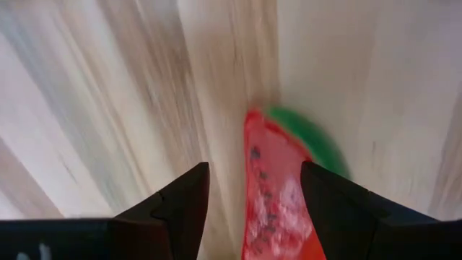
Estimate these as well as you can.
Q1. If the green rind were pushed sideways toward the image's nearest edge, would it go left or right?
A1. right

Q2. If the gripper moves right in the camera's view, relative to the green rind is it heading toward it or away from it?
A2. toward it

